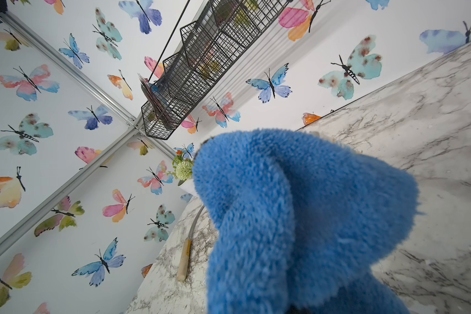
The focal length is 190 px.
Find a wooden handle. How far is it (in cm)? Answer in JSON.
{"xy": [184, 259], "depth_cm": 52.0}
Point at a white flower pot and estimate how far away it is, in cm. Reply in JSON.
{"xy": [188, 186], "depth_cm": 68.0}
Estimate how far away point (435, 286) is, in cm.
17.8
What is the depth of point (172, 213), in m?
0.861
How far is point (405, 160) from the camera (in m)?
0.279
